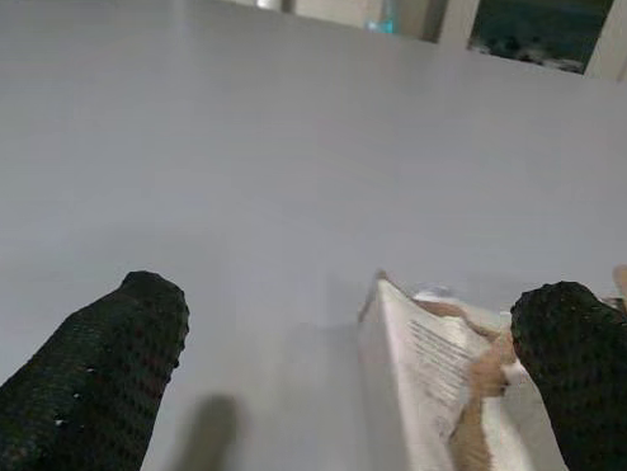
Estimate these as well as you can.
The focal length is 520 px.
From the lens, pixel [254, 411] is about 13.6 centimetres away.
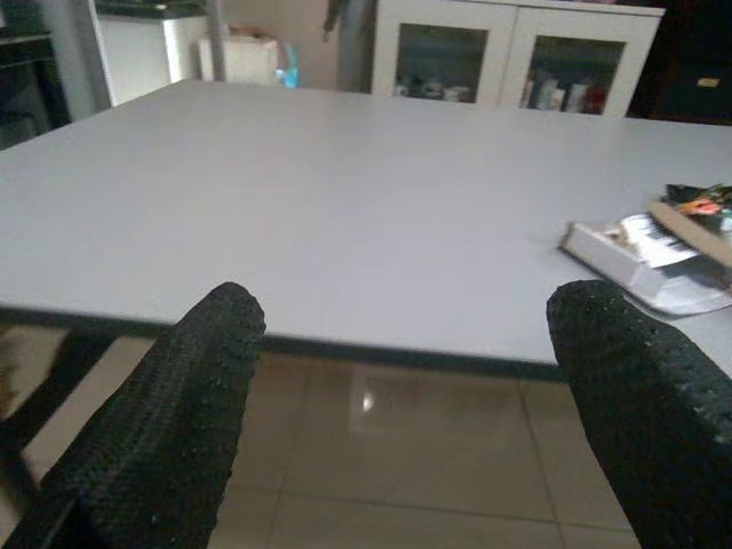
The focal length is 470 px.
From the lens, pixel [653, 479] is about 6.7 centimetres away.
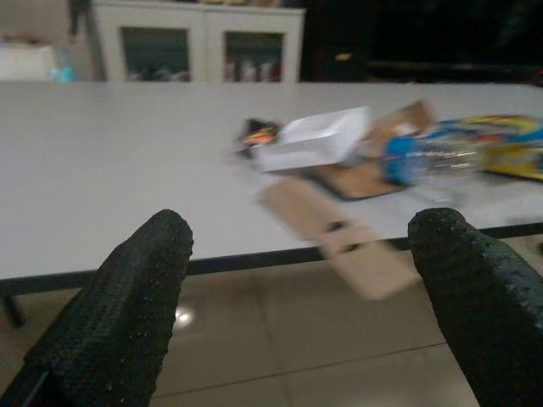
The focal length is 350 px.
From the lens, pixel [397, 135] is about 47.1 centimetres away.
